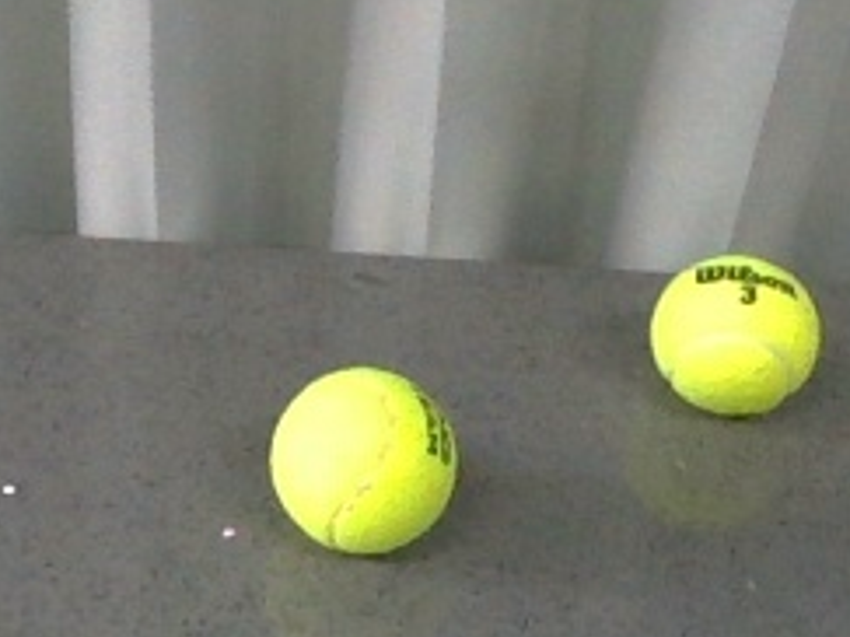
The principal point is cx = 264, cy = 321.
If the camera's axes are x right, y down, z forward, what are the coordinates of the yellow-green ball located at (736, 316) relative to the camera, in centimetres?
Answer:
(19.4, -0.2, 57.4)
